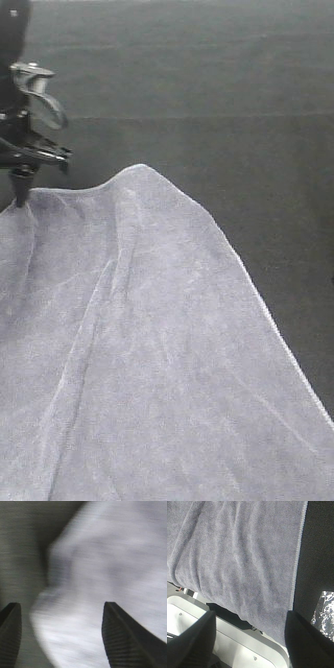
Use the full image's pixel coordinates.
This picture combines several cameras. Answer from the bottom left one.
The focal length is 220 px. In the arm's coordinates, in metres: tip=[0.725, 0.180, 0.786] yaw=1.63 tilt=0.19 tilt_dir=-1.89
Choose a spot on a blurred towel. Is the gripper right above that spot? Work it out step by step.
Blurred towel: at (132, 553)
Spot straight below the gripper: (72, 580)
Offset right in the image: about 0.044 m
Offset up in the image: about 0.025 m
Image right, in the arm's axes = (cos(yaw), sin(yaw)) = (cos(1.63), sin(1.63)) = (-0.059, 0.998)
Image up, in the arm's axes = (-sin(yaw), cos(yaw)) = (-0.998, -0.059)
Move = offset right * image right + offset up * image up = 0.044 * (-0.059, 0.998) + 0.025 * (-0.998, -0.059) = (-0.028, 0.042) m
Target = tip + move = (0.725, 0.180) + (-0.028, 0.042) = (0.697, 0.222) m
Distance to move = sqrt((-0.028)^2 + 0.042^2) = 0.050 m
Lined up (within 0.02 m)? 0.050 >= 0.02, so no
